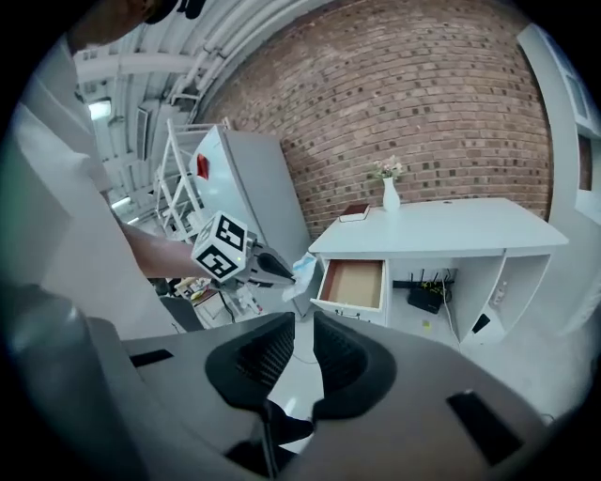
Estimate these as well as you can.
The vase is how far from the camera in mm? 799 mm or so.
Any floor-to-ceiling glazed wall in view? no
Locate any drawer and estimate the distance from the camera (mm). column 355, row 281, 756 mm
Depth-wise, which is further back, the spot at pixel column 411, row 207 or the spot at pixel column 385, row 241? The spot at pixel column 411, row 207, by depth.
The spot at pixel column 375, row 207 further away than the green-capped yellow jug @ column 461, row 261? This image doesn't seem to have a green-capped yellow jug in it.
